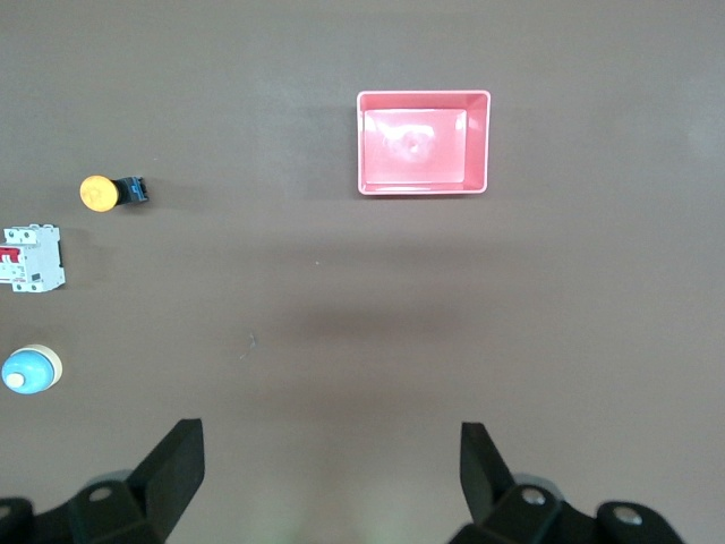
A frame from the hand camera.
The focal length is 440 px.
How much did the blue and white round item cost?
Can't tell from the photo.
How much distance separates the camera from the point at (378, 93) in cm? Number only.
46.9
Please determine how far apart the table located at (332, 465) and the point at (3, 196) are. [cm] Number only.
56.1
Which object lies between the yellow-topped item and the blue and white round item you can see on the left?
A white block-shaped device with a red switch lies between them.
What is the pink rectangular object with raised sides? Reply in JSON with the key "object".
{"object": "tray"}
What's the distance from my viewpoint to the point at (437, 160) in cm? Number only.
54.9
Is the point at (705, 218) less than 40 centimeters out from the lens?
no
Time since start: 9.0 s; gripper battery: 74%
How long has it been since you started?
It has been 9.0 s since the start.
